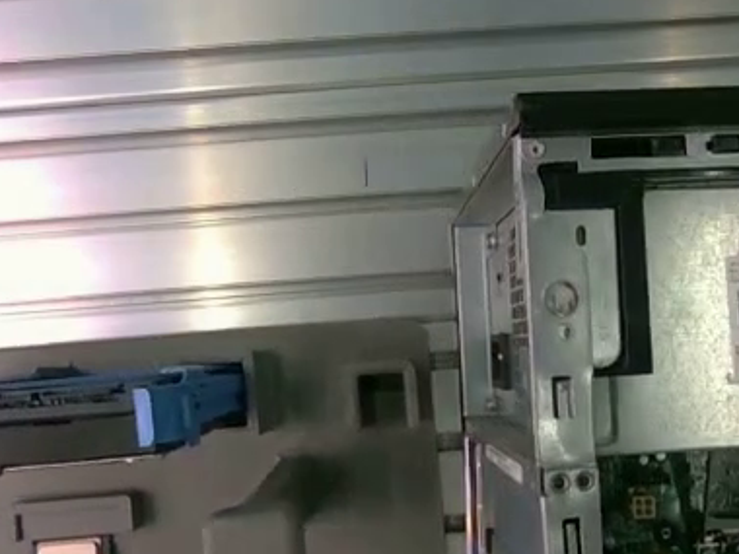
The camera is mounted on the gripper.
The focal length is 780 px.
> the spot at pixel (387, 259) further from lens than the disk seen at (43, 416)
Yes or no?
Yes
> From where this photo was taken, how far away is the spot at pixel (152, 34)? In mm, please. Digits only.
395
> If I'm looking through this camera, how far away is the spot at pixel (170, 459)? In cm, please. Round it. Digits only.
36
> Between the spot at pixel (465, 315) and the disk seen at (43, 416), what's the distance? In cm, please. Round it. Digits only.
20
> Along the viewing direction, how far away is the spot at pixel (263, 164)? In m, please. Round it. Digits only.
0.39
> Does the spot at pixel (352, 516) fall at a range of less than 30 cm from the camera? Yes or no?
No
